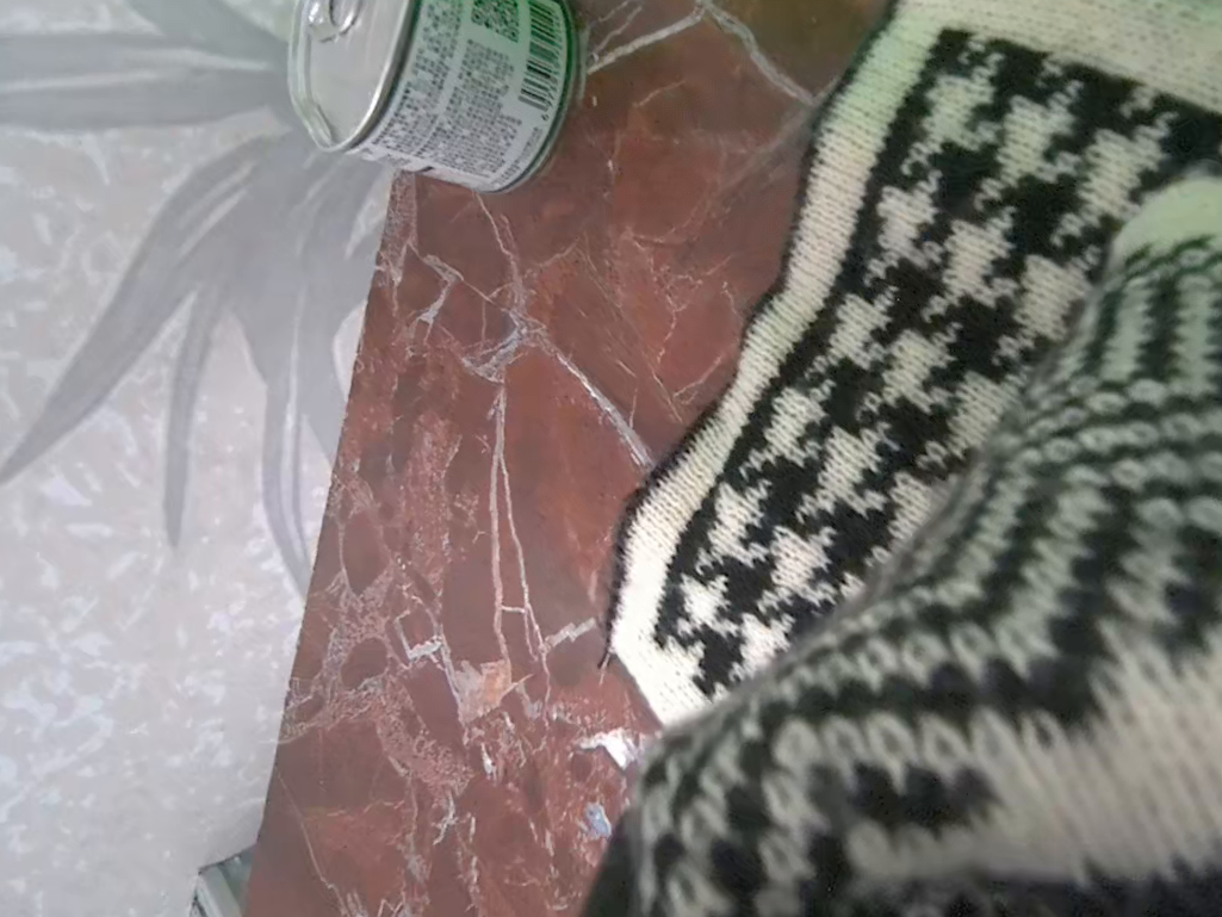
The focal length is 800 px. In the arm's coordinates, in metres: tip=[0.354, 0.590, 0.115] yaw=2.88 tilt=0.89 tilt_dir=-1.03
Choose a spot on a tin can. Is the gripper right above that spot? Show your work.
Tin can: pixel (433, 44)
Where the gripper would land: (1012, 684)
Error right in the image ≈ -0.138 m
Error up in the image ≈ 0.155 m
Image right, in the arm's axes = (cos(yaw), sin(yaw)) = (cos(2.88), sin(2.88)) = (-0.966, 0.259)
Image up, in the arm's axes = (-sin(yaw), cos(yaw)) = (-0.259, -0.966)
Move = error right · image right + error up · image up = -0.138 · (-0.966, 0.259) + 0.155 · (-0.259, -0.966) = (0.093, -0.185) m
Target = tip + move = (0.354, 0.590) + (0.093, -0.185) = (0.447, 0.405) m
Length of the move = √(0.093² + (-0.185)²) = 0.207 m
Lined up (within 0.02 m)? 0.207 ≥ 0.02, so no
